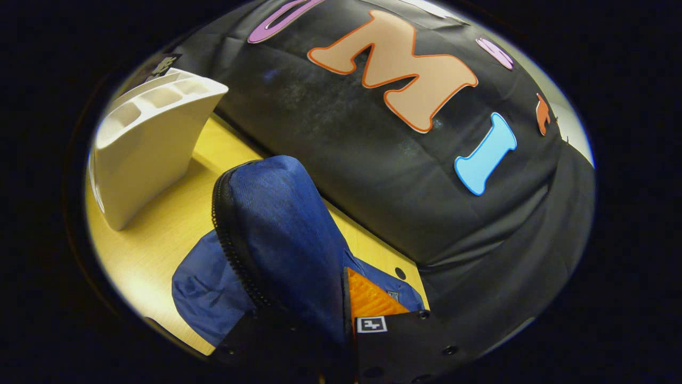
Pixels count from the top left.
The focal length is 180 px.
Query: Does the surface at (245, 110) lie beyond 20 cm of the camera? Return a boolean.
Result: True
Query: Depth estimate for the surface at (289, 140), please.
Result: From where the picture was taken, the surface at (289, 140) is about 39.9 cm away.
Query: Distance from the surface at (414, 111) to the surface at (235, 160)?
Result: The real-world distance between the surface at (235, 160) and the surface at (414, 111) is approximately 44.6 cm.
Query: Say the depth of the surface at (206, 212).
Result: The surface at (206, 212) sits 20.2 cm from the camera.
